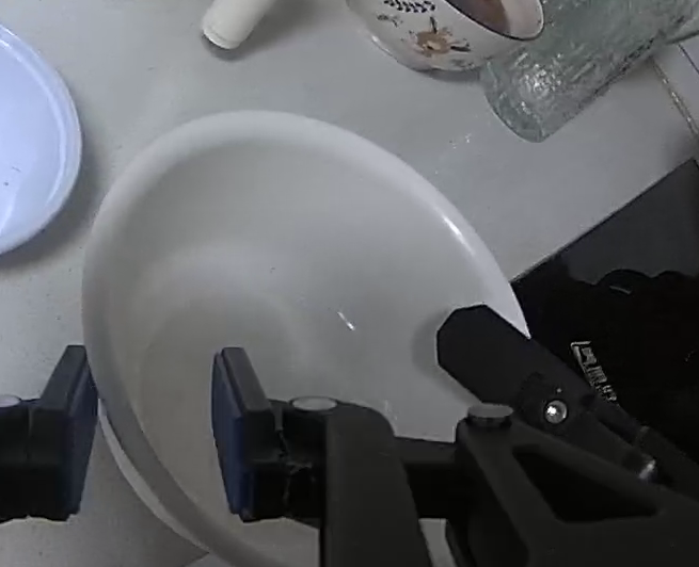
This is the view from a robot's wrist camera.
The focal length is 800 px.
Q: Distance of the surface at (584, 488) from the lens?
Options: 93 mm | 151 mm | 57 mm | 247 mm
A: 93 mm
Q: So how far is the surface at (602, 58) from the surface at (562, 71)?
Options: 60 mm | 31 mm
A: 31 mm
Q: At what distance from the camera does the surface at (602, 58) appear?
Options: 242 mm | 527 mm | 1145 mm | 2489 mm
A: 527 mm
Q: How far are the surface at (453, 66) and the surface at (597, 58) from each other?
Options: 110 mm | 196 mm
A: 110 mm
